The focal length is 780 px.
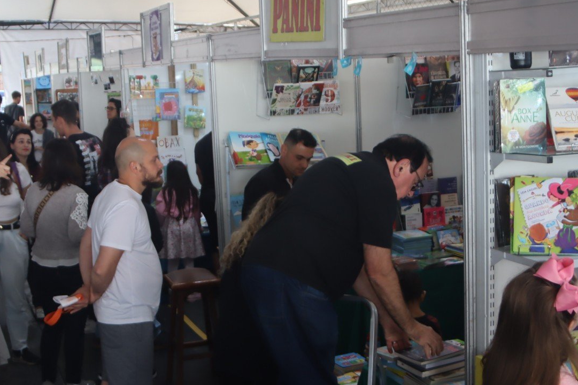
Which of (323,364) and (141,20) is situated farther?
(141,20)

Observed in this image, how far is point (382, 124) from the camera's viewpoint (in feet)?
18.0

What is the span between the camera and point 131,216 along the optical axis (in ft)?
10.7

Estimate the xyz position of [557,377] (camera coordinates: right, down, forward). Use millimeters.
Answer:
(668, 461, 1894)

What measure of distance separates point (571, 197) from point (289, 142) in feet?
7.35

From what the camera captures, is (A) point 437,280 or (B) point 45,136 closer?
(A) point 437,280

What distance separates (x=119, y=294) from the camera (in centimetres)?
329

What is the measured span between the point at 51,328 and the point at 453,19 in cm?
286

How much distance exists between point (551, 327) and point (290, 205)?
42.6 inches

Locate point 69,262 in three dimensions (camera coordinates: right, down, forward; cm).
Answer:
(-124, 39, 438)

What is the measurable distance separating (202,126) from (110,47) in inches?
530

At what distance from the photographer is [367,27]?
336 centimetres

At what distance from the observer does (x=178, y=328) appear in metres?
4.58

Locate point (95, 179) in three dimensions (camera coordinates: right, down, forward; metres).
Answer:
(-1.75, -0.11, 7.07)

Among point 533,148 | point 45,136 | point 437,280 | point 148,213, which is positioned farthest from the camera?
point 45,136

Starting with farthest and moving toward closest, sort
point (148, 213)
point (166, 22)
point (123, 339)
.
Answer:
1. point (166, 22)
2. point (148, 213)
3. point (123, 339)

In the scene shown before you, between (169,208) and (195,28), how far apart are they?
3.32m

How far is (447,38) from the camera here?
2.77 m

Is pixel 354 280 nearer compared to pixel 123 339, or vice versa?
pixel 354 280

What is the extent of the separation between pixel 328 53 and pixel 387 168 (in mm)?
1087

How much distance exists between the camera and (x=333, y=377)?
8.60ft

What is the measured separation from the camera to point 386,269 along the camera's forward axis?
261cm

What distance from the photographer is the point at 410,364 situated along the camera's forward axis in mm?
2792
